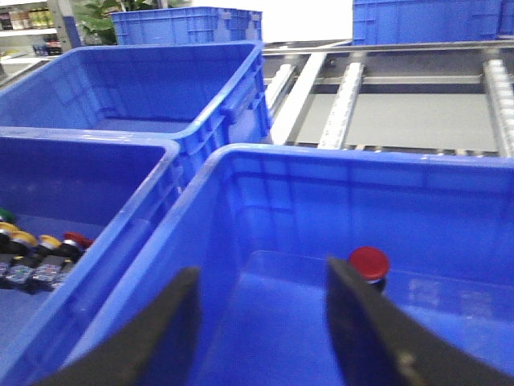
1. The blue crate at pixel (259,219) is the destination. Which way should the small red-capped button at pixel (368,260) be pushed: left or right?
left
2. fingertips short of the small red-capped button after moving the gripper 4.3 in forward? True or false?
true
